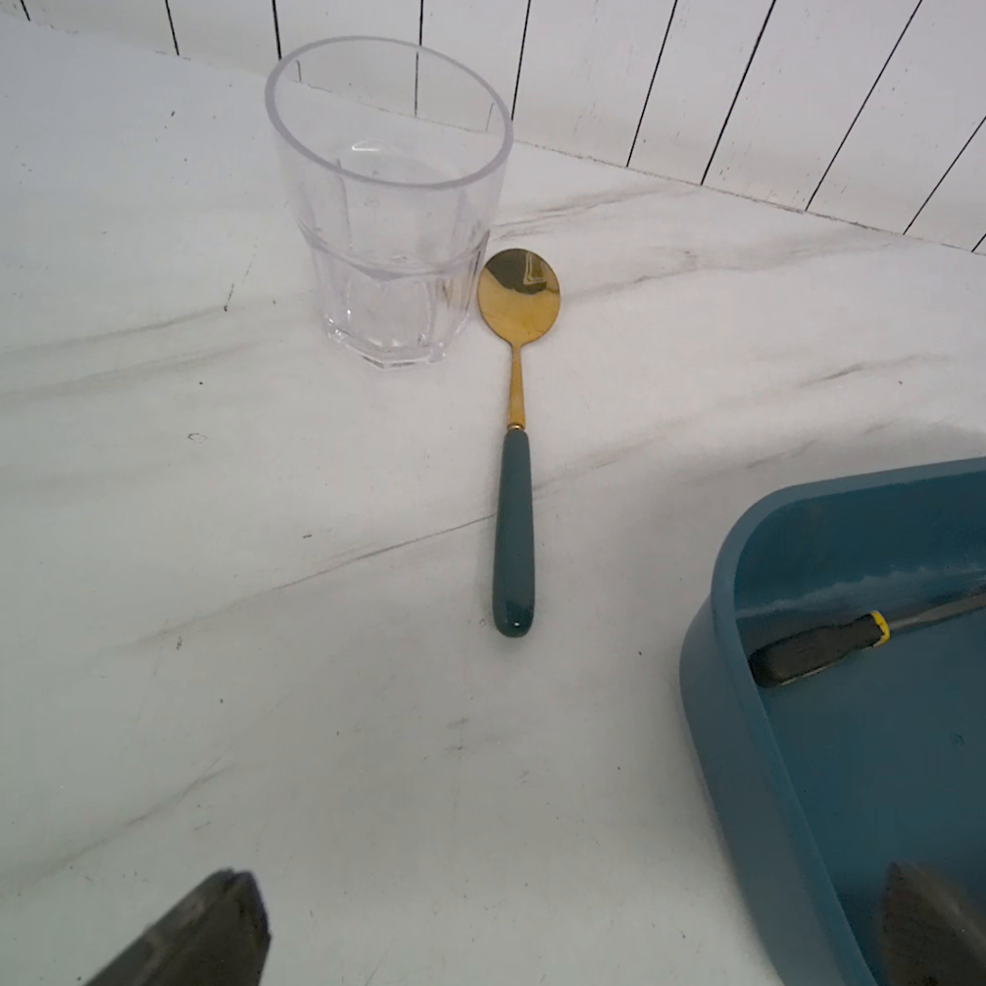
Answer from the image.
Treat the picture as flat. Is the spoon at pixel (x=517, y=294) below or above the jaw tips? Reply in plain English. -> In the picture, the spoon at pixel (x=517, y=294) is above the jaw tips.
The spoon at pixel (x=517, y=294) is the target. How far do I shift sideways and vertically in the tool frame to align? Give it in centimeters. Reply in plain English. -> In the end effector's frame, pointing the fingers straight at the spoon at pixel (x=517, y=294) calls for a shift of 1.5 centimeters left and 3.8 centimeters up.
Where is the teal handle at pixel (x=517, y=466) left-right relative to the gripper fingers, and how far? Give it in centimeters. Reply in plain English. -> The left/right gap between the gripper fingers and the teal handle at pixel (x=517, y=466) measures 1.3 centimeters left.
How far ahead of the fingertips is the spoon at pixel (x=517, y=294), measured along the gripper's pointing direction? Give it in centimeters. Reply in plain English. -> Moving straight along its axis, the tool tip reaches the level of the spoon at pixel (x=517, y=294) after 25.2 centimeters.
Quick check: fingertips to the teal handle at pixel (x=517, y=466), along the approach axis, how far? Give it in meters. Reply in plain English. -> Ignoring sideways offset, the teal handle at pixel (x=517, y=466) is ahead of the fingertips along the tool axis by 0.185 meters.
